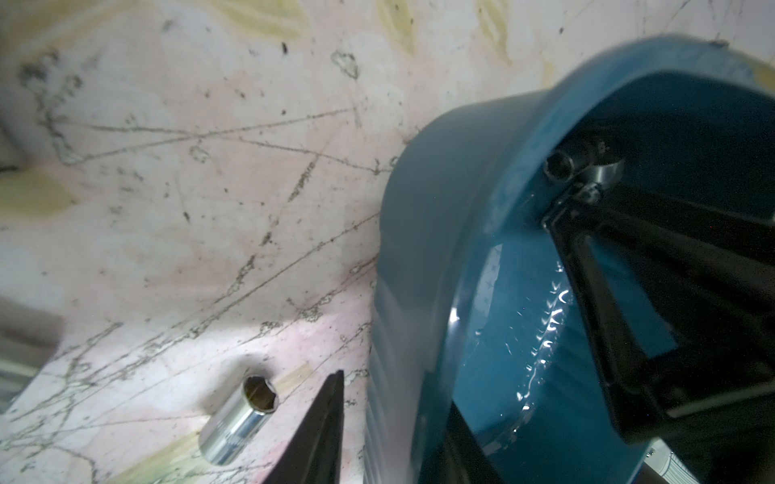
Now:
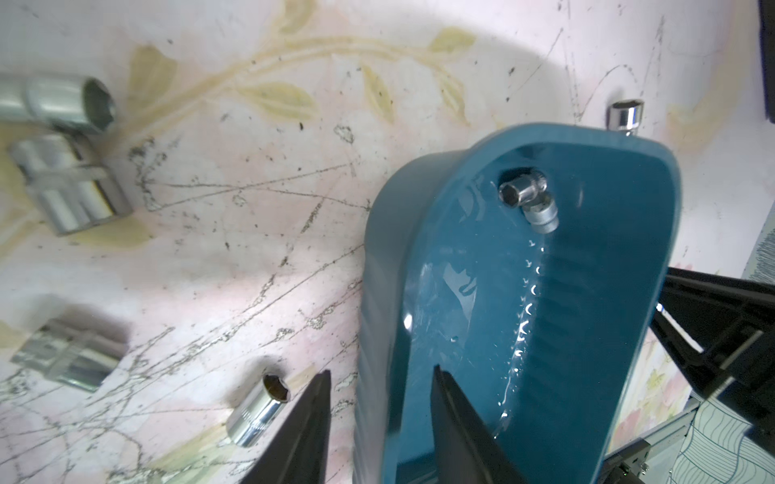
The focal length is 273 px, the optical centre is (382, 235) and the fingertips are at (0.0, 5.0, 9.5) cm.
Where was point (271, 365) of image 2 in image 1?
[254, 365]
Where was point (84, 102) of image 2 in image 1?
out of view
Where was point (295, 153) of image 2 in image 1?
[277, 88]
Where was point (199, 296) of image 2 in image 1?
[152, 283]
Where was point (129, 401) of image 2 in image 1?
[71, 413]
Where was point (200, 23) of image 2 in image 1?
out of view
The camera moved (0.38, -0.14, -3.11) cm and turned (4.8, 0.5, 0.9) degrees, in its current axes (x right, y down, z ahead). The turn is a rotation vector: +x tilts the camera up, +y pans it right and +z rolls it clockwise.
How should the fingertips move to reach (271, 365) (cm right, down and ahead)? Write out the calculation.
Match in image 1: (254, 365)
Lens distortion: small
Without the rotation = (254, 365) rotated by (-4.8, -0.5, -0.9) degrees = (247, 397)
Shift in y = 397 - 365 = 32 px
Pixels from centre = 397 - 235 = 162 px
Depth = (focal length * move down - pixels from centre * move ahead) / shift = (273 * (-0.14) - 162 * (-3.11)) / 32 = (-38.22 - (-503.82)) / 32 = 465.6 / 32 = 14.6 cm
Right of the camera ~ -6.0 cm
Down from the camera ~ 6.5 cm
From the fingertips = (right, down, depth) - fingertips = (-6.0, 6.5, 14.6) - (0.0, 5.0, 9.5) = (-6.0, 1.5, 5.1) cm
If I closed now, would that point be between the fingertips? no
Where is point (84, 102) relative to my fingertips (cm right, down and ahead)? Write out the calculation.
Match in image 1: out of view, so can't triangulate
Depth ~ 7.9 cm
Right of the camera ~ -8.6 cm
Down from the camera ~ -3.6 cm
From the fingertips = (right, down, depth) - fingertips = (-8.6, -3.6, 7.9) - (0.0, 5.0, 9.5) = (-8.6, -8.6, -1.6) cm
If I closed now, would that point be between the fingertips? no
